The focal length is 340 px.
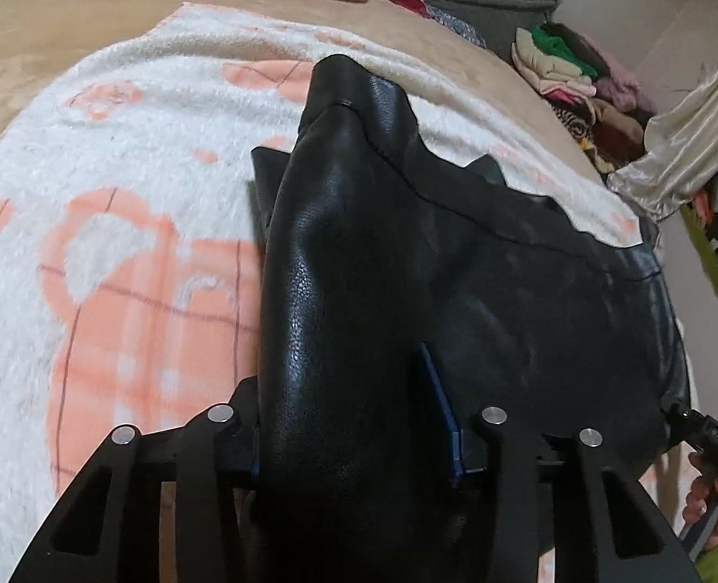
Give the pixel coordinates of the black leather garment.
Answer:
[492,272]

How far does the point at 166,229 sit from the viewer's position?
143 mm

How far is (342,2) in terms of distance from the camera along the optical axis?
635 mm

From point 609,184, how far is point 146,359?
2011 mm

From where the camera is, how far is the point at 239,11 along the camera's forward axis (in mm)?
324

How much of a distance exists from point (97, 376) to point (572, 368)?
0.251 m

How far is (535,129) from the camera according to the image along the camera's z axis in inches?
26.07

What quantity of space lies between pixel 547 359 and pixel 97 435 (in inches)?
8.79

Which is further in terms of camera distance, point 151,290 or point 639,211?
point 639,211

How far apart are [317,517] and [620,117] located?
80.46 inches

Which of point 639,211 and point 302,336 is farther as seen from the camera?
point 639,211

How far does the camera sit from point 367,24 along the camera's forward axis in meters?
0.562

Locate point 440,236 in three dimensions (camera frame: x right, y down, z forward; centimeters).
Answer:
(4.2, -2.8, 16.8)

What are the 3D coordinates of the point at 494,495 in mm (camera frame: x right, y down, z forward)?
(25, 38, 50)

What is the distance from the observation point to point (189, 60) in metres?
0.216

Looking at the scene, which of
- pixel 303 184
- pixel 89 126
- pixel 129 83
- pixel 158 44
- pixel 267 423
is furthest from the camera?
pixel 158 44

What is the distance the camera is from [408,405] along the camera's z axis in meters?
0.104

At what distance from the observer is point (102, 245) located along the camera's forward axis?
0.405 feet

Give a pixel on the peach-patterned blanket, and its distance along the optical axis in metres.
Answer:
(83,229), 0.121 metres
